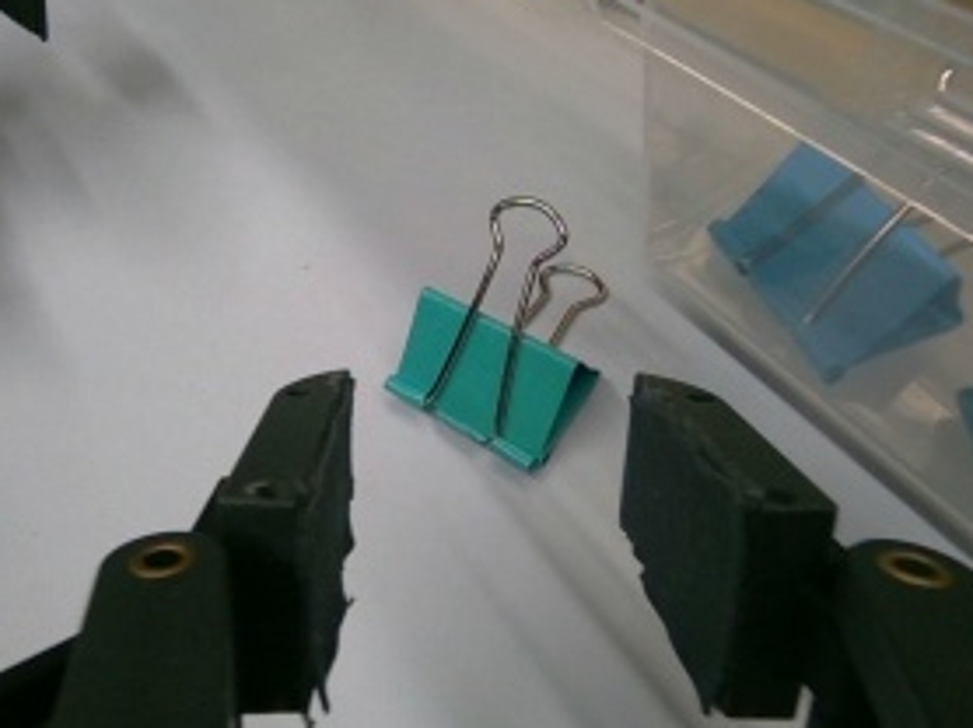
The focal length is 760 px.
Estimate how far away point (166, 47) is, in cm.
30.4
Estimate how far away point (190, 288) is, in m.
0.224
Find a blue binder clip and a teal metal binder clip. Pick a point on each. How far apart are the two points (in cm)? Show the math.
Blue binder clip: pixel (855, 281), depth ≈ 13.9 cm
Teal metal binder clip: pixel (502, 383), depth ≈ 16.8 cm
Offset across the image ≈ 6.4 cm
Depth offset = 16.8 - 13.9 = 2.9 cm
Straight-line distance = sqrt(offset across the image^2 + depth offset^2) = sqrt(6.4^2 + 2.9^2) = 7.0 cm
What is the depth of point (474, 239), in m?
0.213
